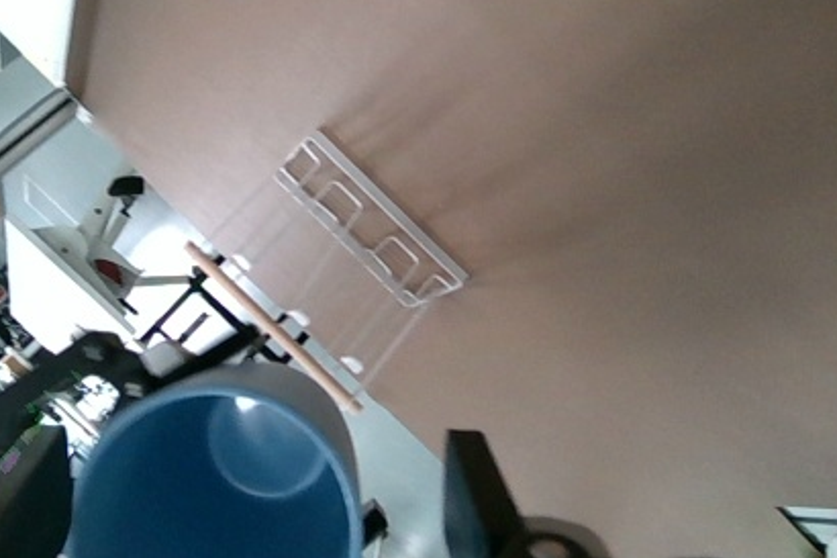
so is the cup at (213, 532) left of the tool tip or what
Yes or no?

Yes.

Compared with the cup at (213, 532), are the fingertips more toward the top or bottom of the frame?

Top.

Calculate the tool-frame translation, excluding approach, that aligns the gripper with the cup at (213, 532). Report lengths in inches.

0.9in left and 2.8in down.

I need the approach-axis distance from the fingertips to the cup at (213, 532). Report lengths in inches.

3.6in.

